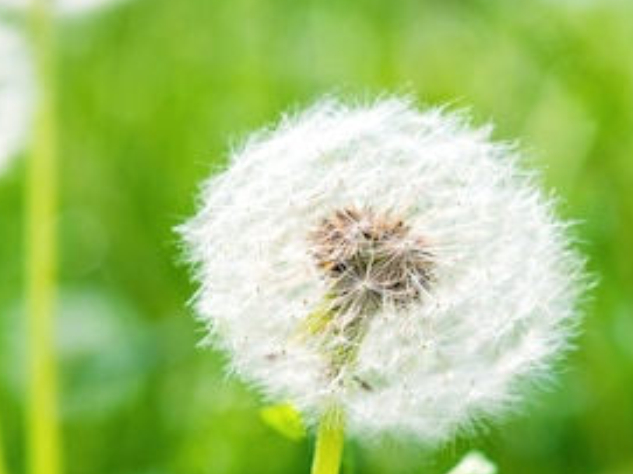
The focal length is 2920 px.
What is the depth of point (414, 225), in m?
0.340
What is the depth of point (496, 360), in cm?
33.9
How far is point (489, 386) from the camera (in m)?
0.334
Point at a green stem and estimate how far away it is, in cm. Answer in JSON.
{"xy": [47, 386], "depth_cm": 44.9}
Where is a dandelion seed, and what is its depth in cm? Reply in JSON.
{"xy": [384, 269], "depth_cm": 33.5}
